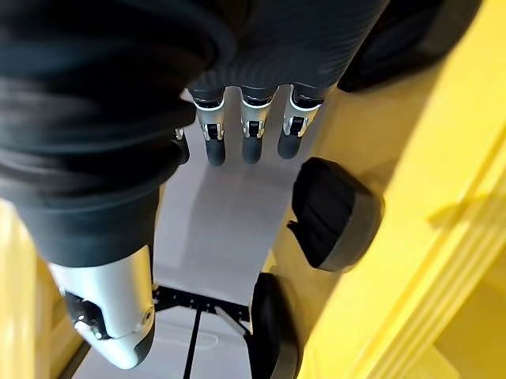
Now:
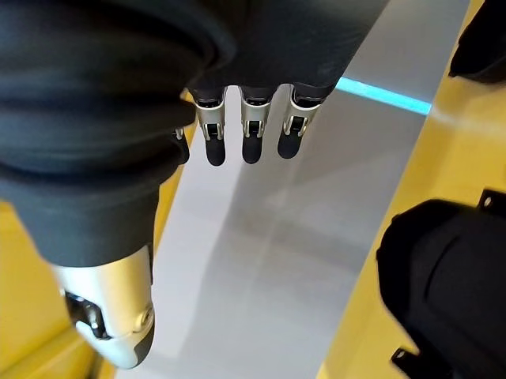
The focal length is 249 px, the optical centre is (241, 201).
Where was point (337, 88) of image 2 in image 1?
hidden
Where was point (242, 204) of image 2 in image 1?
hidden
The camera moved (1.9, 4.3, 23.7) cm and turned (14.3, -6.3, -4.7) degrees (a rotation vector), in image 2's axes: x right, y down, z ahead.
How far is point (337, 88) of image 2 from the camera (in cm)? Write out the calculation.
Same point in image 1: hidden, so can't triangulate
Depth ~ 67.1 cm
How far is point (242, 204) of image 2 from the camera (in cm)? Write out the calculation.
Same point in image 1: hidden, so can't triangulate
Depth ~ 70.6 cm
